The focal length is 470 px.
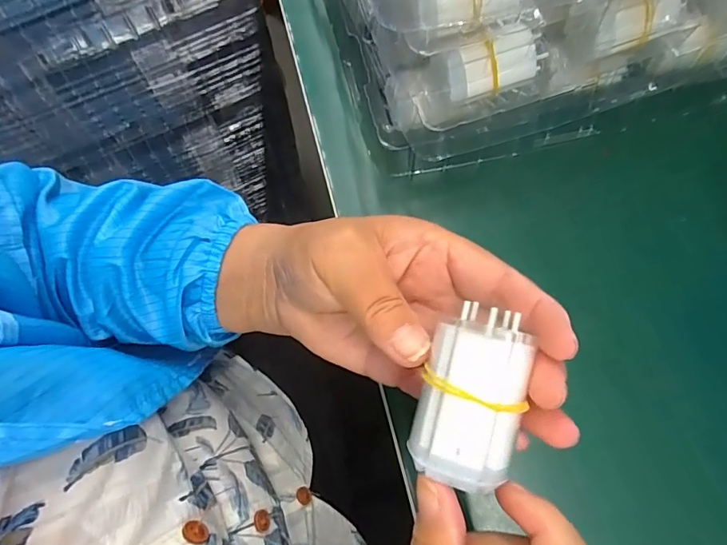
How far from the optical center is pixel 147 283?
11.10 inches

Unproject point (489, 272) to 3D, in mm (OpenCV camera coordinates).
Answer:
(52, 0, 194)

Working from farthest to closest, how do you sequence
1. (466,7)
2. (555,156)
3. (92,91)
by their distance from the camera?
1. (92,91)
2. (555,156)
3. (466,7)

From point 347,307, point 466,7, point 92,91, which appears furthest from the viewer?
point 92,91

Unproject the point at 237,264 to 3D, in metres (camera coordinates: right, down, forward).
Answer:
(-0.070, -0.004, 0.262)

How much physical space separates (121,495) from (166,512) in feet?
0.078

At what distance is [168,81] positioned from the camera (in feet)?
1.834

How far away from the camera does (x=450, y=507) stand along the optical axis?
164 millimetres

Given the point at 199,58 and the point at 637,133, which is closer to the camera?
the point at 637,133

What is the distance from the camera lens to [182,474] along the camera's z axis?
0.242 metres

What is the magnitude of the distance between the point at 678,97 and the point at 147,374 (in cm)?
40.6

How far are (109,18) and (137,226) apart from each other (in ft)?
1.084

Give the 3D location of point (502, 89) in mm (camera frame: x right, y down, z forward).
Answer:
(84, -112, 286)

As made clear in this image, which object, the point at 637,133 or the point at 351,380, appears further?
the point at 351,380

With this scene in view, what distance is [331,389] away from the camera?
1.538 ft

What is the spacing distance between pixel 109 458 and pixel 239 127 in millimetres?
567

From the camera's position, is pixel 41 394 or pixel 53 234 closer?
pixel 41 394

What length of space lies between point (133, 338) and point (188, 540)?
139 mm

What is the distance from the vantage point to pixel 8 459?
0.170m

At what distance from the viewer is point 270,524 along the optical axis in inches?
11.11

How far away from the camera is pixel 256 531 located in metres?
0.274

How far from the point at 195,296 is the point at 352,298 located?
12.2 cm

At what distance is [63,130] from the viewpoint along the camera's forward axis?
0.555m
